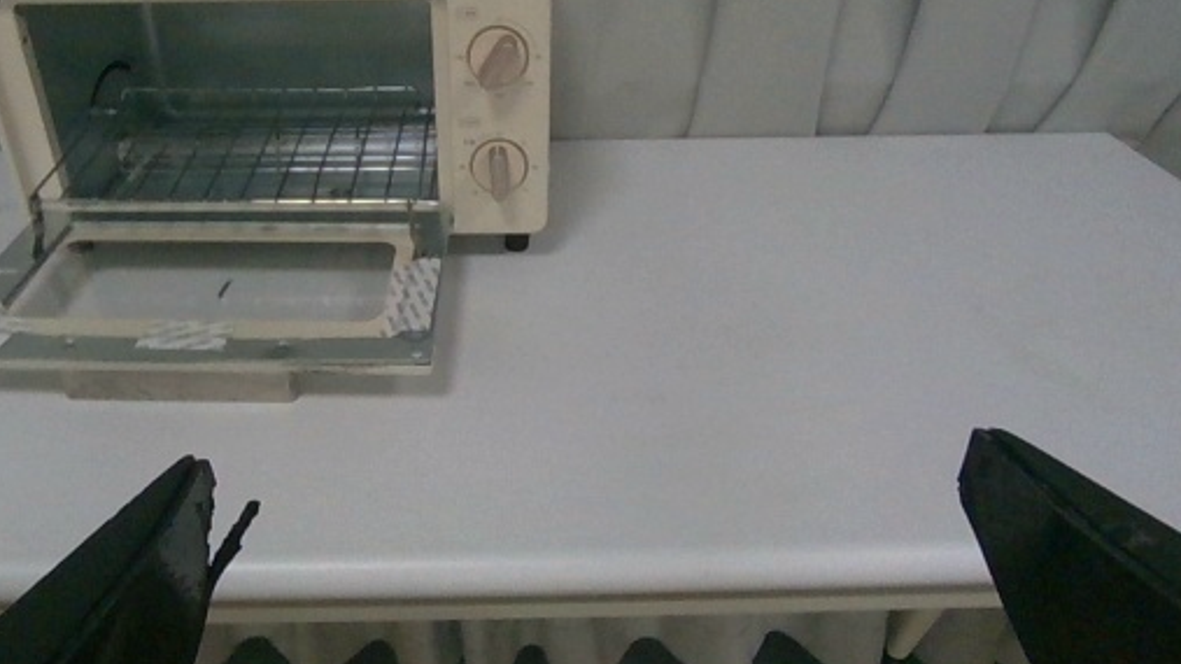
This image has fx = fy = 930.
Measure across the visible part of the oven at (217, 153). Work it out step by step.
Actual span ≈ 34.7 cm
Edges: (5, 153), (546, 153)
Span in the image = 546 - 5 = 541 px
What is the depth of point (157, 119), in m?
0.736
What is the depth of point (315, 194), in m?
0.651
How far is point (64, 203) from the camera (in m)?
0.606
